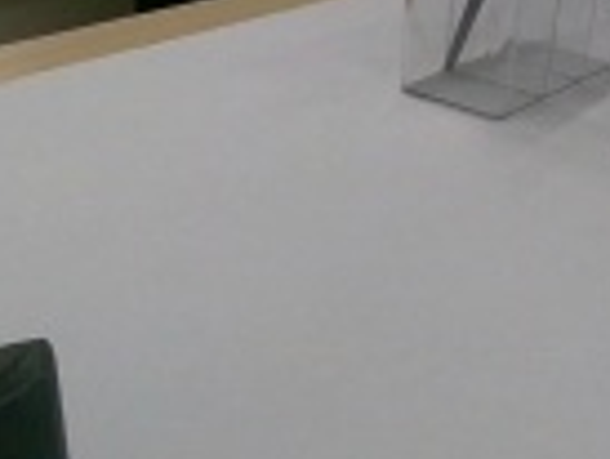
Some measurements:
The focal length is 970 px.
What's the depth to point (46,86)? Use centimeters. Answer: About 46.2 centimeters from the camera.
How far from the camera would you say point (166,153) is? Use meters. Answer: Its depth is about 0.403 meters.
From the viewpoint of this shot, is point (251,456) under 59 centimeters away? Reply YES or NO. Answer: YES
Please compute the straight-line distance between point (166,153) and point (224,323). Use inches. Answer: It's about 5.1 inches.
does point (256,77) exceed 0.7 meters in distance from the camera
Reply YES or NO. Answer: NO
